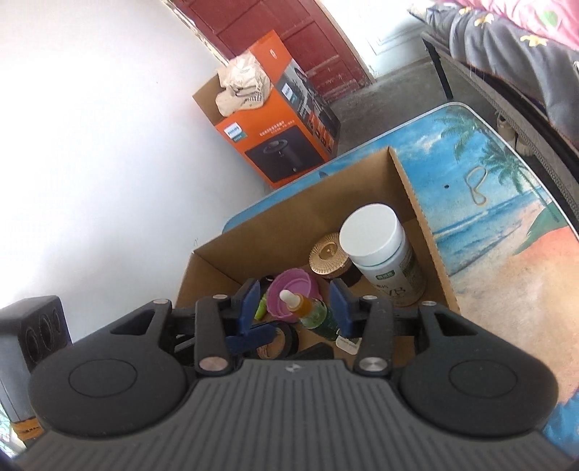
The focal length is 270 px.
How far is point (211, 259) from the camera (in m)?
0.386
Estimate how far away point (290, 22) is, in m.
1.468
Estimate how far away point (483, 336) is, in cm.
5.8
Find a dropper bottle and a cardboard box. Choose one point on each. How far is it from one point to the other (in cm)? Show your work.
Dropper bottle: at (314, 314), depth ~ 24.6 cm
Cardboard box: at (286, 138), depth ~ 129.4 cm
Gap across the image ~ 50.3 cm
Depth gap = 129.4 - 24.6 = 104.8 cm
Distance = sqrt(gap across the image**2 + depth gap**2) = sqrt(50.3**2 + 104.8**2) = 116.2 cm
